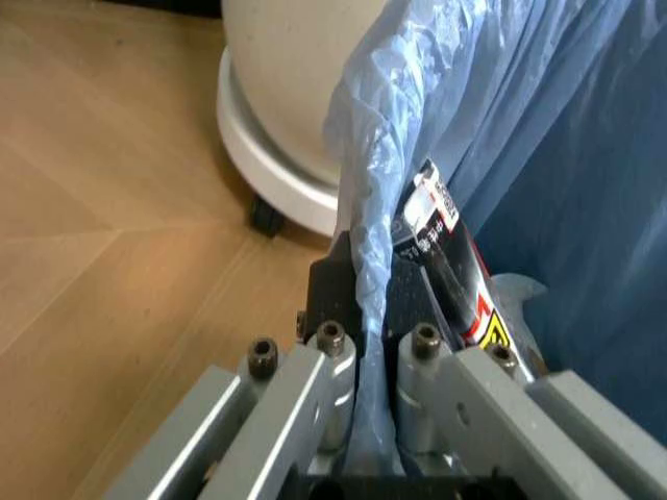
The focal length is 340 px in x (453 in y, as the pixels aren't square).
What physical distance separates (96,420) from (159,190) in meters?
0.249

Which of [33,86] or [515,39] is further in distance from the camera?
[33,86]

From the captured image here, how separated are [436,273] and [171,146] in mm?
516

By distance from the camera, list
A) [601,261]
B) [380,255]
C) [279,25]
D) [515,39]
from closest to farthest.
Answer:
1. [380,255]
2. [515,39]
3. [601,261]
4. [279,25]

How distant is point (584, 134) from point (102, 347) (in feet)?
1.539

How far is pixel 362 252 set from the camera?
0.105 metres

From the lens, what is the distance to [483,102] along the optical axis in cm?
16.3

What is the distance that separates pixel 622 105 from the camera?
0.157 metres

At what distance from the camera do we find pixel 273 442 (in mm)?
66

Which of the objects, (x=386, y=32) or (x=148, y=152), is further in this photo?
(x=148, y=152)

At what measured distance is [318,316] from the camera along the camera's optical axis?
106 mm

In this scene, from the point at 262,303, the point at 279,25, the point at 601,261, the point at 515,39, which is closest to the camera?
the point at 515,39

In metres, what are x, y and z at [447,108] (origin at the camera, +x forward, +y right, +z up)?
(0.153, 0.053, 0.049)

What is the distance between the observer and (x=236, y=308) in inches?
18.06

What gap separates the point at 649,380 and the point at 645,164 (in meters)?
0.082

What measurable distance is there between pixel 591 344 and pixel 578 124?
0.094 metres

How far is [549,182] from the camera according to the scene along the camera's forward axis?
18.9 cm

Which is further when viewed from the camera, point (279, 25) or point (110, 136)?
point (110, 136)

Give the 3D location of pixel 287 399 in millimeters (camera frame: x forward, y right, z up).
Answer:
(74, -10, -24)

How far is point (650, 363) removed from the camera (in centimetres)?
16.9

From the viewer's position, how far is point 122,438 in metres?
0.357

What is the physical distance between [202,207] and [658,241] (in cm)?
49.8

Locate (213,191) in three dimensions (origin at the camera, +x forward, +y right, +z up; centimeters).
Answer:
(52.7, -18.6, 7.1)
